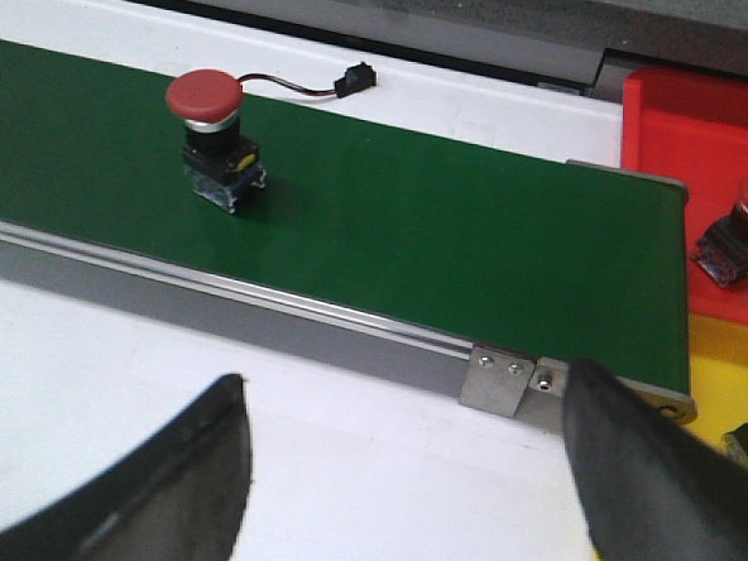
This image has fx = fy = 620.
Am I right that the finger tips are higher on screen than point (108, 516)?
Yes.
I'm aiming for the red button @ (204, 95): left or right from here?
My answer: left.
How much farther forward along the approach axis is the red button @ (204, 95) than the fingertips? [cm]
Roughly 23.5 cm.
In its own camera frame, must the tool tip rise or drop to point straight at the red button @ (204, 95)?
Up, in its own frame.
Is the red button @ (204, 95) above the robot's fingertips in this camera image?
Yes.
